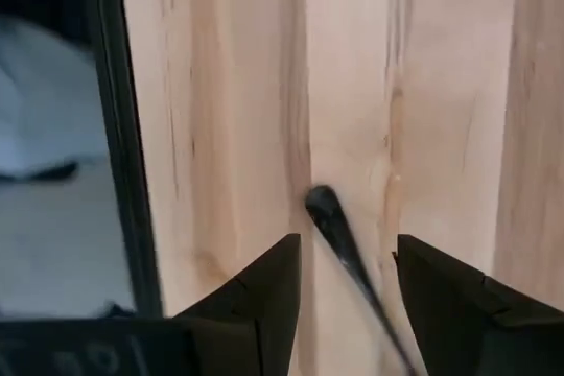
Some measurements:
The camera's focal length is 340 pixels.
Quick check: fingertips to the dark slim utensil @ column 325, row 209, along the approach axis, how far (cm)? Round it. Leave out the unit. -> 6
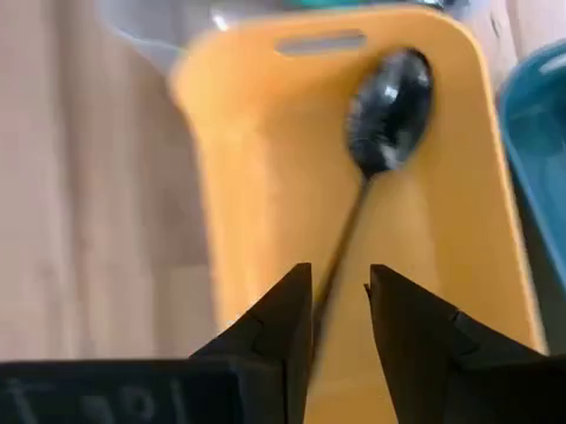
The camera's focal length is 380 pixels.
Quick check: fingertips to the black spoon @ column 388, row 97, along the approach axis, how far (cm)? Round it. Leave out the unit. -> 11
